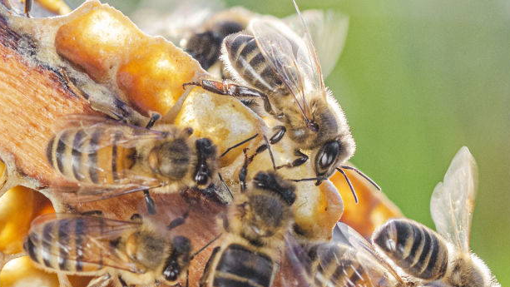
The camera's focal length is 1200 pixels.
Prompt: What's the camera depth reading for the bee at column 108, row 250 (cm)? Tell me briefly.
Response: Roughly 9.5 cm.

